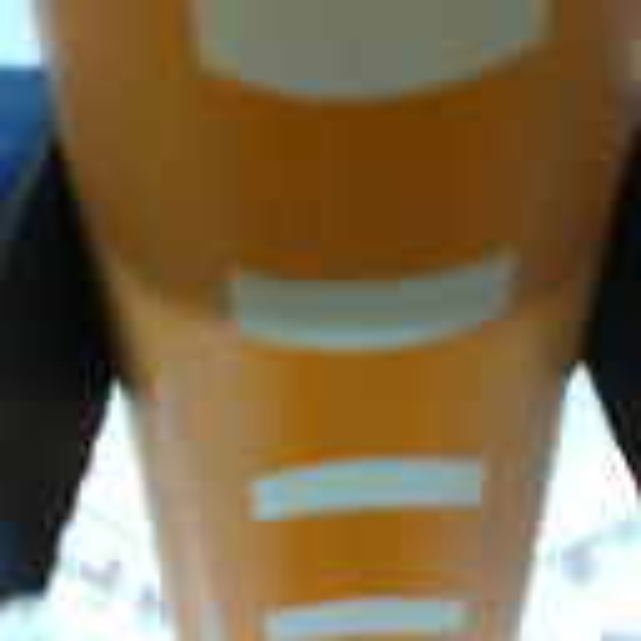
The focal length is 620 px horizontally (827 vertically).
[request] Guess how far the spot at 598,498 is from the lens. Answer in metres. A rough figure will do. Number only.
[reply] 0.14
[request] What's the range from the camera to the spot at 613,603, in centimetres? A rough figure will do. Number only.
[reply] 15
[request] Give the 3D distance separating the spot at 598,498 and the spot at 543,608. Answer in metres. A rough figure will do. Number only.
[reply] 0.03
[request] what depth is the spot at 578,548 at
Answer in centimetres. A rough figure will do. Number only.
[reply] 14
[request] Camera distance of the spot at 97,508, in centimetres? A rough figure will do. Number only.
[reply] 17
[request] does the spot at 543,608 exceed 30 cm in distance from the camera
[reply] No
